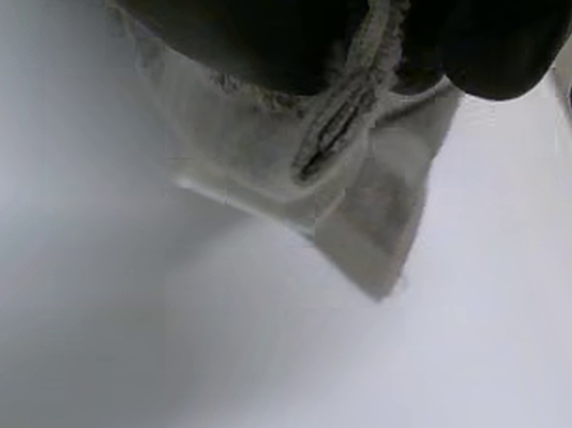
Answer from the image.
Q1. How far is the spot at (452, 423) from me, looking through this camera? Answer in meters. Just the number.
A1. 0.381

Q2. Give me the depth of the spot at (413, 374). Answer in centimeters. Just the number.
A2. 38.0

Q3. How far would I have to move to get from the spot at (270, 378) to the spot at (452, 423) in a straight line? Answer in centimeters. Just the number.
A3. 11.6

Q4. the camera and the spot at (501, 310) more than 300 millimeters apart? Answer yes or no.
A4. yes

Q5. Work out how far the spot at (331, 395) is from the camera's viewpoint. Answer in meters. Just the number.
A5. 0.339

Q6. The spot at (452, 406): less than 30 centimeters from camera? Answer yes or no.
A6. no

